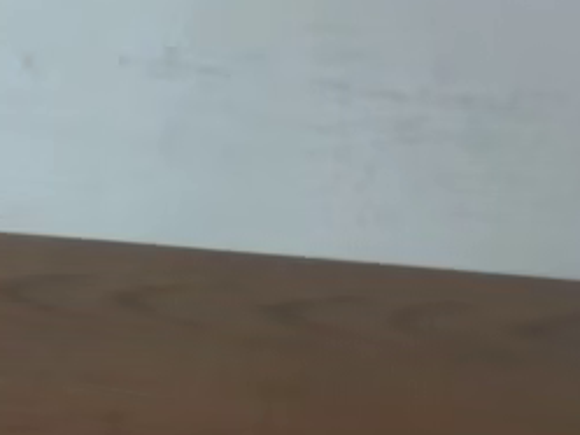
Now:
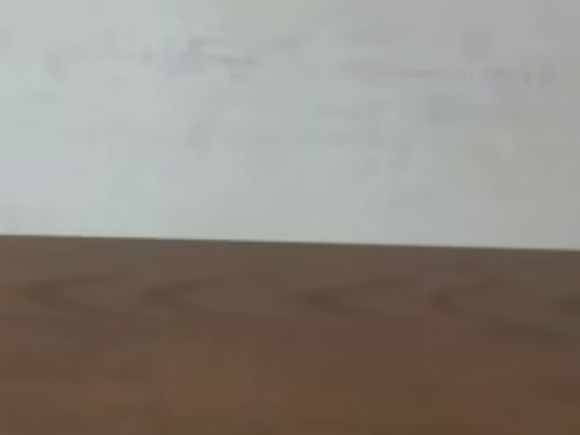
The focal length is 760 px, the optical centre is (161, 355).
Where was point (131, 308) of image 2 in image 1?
[95, 309]
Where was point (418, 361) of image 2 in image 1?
[376, 376]
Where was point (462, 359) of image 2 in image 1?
[419, 376]
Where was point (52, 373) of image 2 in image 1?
[12, 371]
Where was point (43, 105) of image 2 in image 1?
[16, 101]
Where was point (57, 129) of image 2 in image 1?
[29, 126]
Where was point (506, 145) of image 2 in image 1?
[470, 169]
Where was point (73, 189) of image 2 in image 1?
[42, 187]
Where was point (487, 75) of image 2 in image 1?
[456, 100]
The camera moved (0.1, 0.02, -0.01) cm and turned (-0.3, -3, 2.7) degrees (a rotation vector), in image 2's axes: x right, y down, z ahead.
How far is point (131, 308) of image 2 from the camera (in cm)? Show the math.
Same point in image 1: (95, 309)
Lens distortion: small
Corrected for the turn = (95, 309) rotated by (0.3, 3, -2.7) degrees = (133, 307)
Disparity in x = 133 - 131 = 2 px, too small to triangulate
Depth ~ 51.5 cm
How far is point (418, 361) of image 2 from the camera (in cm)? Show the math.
Same point in image 1: (376, 376)
Lens distortion: small
Corrected for the turn = (376, 376) rotated by (0.3, 3, -2.7) degrees = (420, 361)
Disparity in x = 420 - 418 = 2 px, too small to triangulate
Depth ~ 47.6 cm
